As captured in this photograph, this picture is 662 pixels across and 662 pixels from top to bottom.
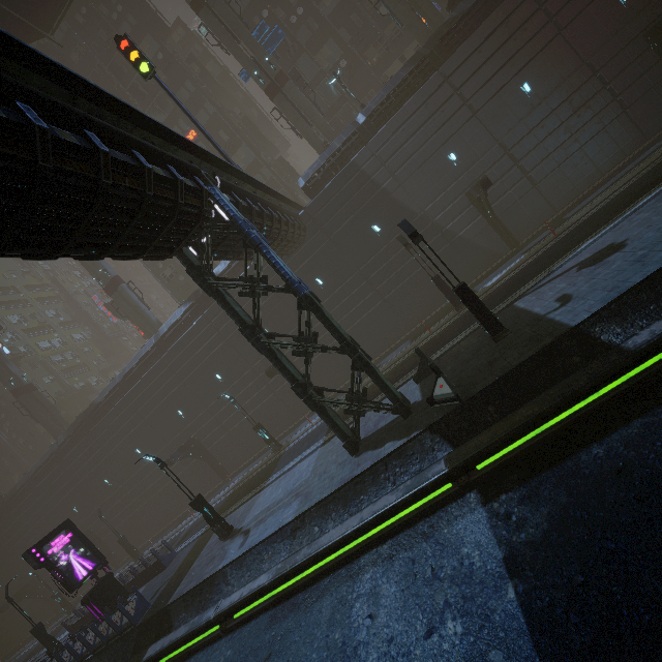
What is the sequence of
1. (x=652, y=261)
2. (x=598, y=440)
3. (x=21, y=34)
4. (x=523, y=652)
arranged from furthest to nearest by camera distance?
1. (x=21, y=34)
2. (x=652, y=261)
3. (x=598, y=440)
4. (x=523, y=652)

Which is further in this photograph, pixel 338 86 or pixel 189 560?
pixel 338 86

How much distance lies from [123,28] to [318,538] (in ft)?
166

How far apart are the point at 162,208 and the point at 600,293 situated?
12923mm

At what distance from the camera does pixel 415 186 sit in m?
22.8

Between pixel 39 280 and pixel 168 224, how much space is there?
73.4 meters

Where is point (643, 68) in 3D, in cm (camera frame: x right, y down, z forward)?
(1806, -1514, 1911)

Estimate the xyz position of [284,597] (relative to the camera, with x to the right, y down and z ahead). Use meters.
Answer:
(-1.48, 8.54, 10.61)

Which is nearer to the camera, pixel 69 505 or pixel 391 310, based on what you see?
pixel 391 310

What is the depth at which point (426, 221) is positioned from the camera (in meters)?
22.9

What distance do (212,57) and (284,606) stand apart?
5580 centimetres

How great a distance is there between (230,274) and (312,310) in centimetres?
1697

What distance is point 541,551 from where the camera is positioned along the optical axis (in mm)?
6113

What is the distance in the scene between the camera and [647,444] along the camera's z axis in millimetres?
6324

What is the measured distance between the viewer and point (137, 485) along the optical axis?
3272 cm

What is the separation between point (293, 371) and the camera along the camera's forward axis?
1314cm

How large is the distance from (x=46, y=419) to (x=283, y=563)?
40.8 metres

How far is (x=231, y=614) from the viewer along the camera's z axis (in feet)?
38.1

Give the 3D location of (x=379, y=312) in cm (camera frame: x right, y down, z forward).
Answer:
(360, -136, 2480)

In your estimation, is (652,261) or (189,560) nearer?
(652,261)

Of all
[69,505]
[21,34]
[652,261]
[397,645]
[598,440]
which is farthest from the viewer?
[69,505]

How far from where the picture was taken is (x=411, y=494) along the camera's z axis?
910cm

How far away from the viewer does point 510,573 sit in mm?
6199
